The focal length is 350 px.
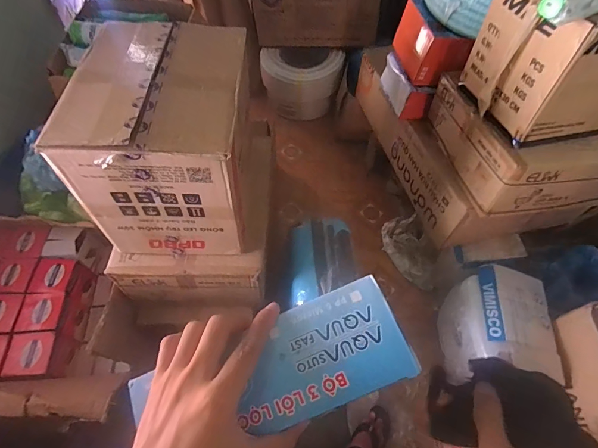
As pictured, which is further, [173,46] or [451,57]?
[451,57]

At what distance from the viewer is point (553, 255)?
147.0cm

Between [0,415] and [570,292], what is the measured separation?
1818 mm

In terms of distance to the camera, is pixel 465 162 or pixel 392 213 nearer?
pixel 465 162

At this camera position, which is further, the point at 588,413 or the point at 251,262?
the point at 588,413

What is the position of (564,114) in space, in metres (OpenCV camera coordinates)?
(0.642, -0.265, 0.844)

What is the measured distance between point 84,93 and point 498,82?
95.9cm

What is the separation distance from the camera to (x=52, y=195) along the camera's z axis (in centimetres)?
119.0

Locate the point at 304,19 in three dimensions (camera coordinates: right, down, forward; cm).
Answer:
(2.6, -104.0, 177.3)

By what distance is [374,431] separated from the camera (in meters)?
1.212

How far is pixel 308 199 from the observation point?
180.6 cm

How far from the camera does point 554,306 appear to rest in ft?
4.227

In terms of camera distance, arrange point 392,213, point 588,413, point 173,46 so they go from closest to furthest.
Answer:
point 173,46 < point 588,413 < point 392,213

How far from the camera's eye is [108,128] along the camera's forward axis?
2.009 feet

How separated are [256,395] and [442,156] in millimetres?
1105

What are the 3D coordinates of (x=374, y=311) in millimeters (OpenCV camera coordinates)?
(59, 67, 269)

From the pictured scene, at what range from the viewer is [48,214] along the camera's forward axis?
4.010ft

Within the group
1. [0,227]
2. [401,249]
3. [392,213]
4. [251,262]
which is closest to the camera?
[251,262]

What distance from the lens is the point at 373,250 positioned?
166.6cm

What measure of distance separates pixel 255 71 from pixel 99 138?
167.4 cm

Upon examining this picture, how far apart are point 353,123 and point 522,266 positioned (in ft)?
3.381

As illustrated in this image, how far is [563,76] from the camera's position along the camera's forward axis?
0.744m

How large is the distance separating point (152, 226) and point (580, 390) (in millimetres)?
1322
